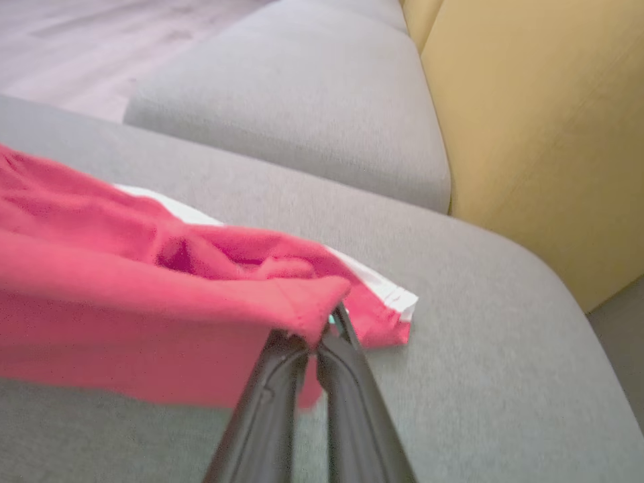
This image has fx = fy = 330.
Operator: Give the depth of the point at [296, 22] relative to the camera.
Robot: roughly 922 mm
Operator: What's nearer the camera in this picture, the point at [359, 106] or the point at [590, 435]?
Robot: the point at [590, 435]
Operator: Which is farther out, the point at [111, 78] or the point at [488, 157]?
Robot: the point at [111, 78]
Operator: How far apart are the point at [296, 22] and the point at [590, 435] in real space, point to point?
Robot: roughly 1037 mm
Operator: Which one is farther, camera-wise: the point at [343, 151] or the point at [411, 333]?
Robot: the point at [343, 151]
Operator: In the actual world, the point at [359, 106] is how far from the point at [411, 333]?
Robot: roughly 471 mm
